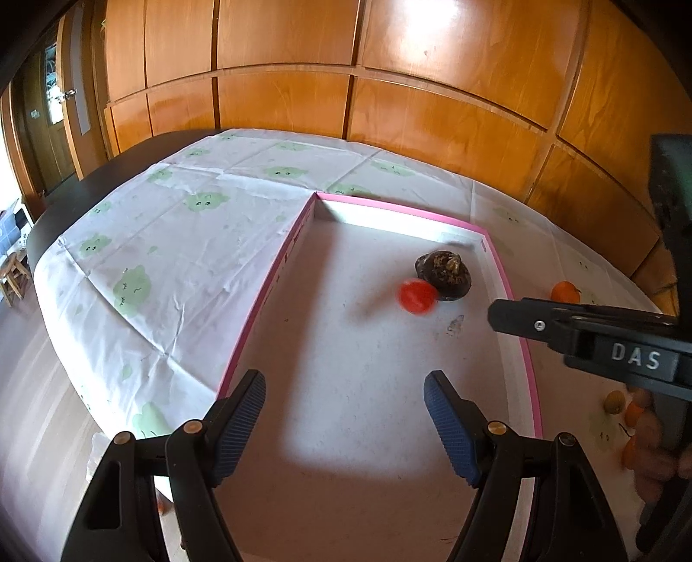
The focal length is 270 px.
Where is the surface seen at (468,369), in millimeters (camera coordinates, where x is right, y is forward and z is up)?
(91, 175, -50)

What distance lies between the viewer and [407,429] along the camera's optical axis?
0.145 metres

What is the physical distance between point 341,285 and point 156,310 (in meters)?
0.157

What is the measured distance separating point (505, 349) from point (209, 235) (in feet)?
0.965

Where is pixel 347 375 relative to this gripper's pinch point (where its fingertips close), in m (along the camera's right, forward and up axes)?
(0.002, 0.033, -0.012)

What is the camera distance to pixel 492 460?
0.057m

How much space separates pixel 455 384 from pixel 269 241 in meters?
0.203

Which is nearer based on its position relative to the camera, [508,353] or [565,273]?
[508,353]

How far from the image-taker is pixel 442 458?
0.134m

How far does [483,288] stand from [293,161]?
32.5 cm

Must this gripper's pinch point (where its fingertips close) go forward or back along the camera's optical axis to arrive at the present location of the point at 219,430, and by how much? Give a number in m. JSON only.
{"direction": "back", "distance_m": 0.062}

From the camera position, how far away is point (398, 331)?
7.44 inches

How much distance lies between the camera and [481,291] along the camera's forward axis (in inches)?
8.89

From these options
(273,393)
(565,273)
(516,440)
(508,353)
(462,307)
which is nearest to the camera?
(516,440)

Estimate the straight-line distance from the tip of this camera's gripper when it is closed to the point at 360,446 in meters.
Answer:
0.050

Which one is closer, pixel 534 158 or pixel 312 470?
pixel 312 470

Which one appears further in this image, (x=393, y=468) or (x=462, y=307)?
(x=462, y=307)

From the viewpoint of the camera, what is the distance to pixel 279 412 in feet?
0.471

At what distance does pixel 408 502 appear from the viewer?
0.116m

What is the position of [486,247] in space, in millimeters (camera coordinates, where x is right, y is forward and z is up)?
(144, 237, 55)

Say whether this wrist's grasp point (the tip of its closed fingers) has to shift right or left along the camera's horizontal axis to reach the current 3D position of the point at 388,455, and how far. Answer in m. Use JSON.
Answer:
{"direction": "right", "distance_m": 0.026}

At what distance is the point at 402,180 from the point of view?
1.174 ft

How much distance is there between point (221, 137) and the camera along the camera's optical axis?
0.455 meters

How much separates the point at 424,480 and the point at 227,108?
30.99 inches

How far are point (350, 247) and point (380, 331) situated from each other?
92 millimetres

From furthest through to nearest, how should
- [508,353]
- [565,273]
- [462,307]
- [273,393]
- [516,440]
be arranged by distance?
[565,273] > [462,307] > [508,353] > [273,393] > [516,440]

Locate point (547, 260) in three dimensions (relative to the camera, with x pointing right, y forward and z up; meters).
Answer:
(0.289, 0.293, 0.058)
